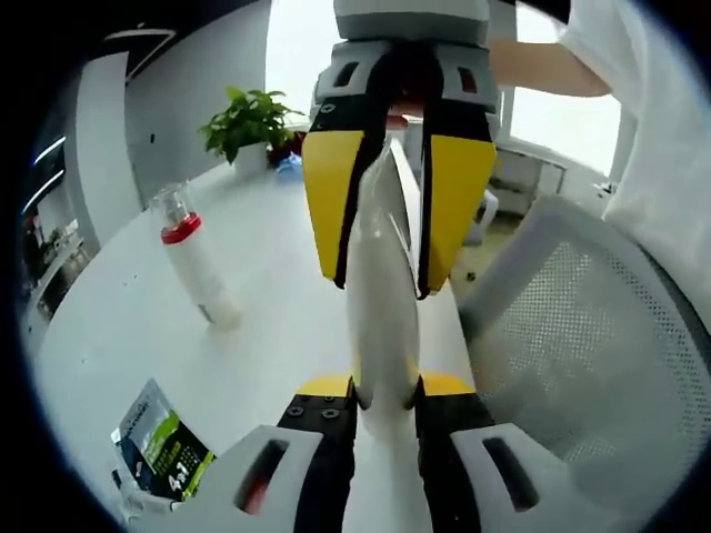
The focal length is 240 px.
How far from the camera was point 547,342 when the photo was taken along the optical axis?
0.562ft

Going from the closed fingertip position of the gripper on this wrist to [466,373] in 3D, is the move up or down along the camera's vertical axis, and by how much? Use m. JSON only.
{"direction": "down", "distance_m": 0.042}

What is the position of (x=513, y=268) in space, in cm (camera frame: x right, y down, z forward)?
(13.2, -0.5, 20.3)

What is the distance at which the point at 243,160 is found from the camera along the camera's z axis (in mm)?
668

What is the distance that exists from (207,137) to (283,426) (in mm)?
972

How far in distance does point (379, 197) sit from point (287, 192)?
58.8 centimetres

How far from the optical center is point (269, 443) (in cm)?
5.1

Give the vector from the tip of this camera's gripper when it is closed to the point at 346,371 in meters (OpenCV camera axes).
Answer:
(-0.027, 0.038, 0.074)

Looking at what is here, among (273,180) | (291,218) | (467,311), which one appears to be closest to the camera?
(467,311)

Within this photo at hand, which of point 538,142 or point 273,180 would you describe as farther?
point 538,142

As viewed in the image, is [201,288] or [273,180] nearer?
[201,288]

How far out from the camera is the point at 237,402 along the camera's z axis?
160 millimetres

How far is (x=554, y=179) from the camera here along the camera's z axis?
173.4 centimetres

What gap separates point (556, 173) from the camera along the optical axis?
1.69 metres

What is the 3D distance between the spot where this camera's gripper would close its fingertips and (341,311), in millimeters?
137

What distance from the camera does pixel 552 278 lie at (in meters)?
0.17

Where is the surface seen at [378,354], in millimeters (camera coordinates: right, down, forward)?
(0, 27, 75)

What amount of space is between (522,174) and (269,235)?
2279 mm

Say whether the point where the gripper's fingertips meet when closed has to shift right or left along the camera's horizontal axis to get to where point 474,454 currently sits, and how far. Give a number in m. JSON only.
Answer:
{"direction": "right", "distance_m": 0.029}

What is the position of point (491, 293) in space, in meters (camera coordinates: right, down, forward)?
(0.117, 0.021, 0.225)

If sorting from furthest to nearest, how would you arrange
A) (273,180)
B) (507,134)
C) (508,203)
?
1. (508,203)
2. (507,134)
3. (273,180)

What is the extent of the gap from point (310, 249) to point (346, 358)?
0.20 metres

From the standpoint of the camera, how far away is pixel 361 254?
63 mm

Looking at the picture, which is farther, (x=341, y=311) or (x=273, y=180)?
(x=273, y=180)

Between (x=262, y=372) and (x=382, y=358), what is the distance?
0.17 metres

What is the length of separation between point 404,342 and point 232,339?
0.22 m

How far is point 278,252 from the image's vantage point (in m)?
0.34
